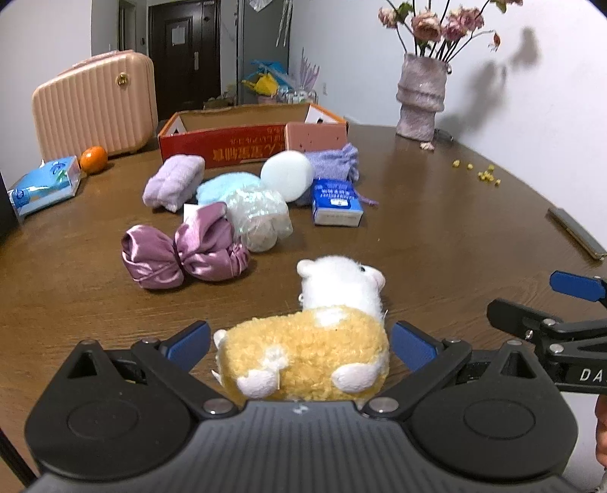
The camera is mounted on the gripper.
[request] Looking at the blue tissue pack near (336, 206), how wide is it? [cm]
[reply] 5.5 cm.
